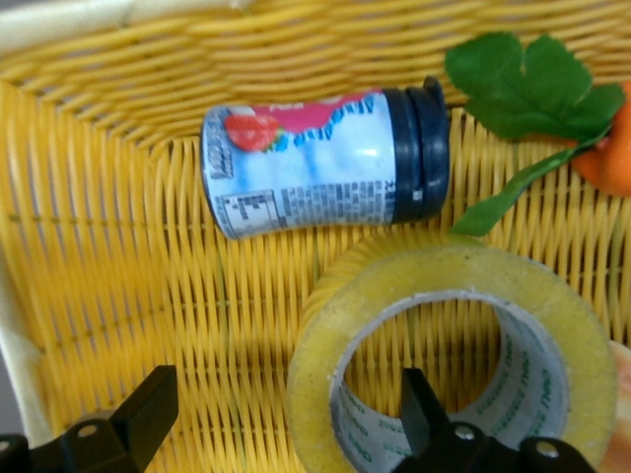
Left/right direction to push the tape at pixel (553, 386) to the yellow basket at pixel (125, 278): left.
Toward the tape at pixel (553, 386), the yellow basket at pixel (125, 278) must move in the image in this vertical direction: down.
